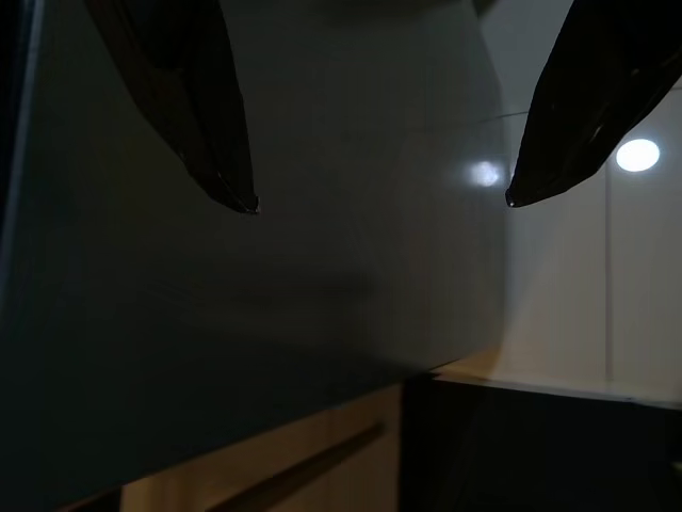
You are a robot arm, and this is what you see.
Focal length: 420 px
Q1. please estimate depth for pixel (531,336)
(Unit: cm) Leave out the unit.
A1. 83.9

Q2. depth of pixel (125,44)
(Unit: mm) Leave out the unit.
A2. 63

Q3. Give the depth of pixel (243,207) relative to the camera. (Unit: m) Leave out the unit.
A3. 0.098

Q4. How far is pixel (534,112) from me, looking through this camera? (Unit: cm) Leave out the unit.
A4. 9.3

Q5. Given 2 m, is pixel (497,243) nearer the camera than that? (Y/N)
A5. Y

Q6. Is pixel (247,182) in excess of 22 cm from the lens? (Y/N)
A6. N

